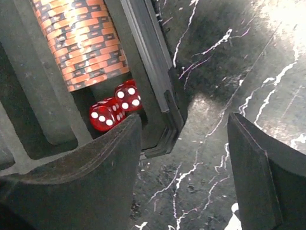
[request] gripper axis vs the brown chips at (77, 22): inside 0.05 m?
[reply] No.
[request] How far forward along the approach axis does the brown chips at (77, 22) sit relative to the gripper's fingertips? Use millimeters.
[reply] 37
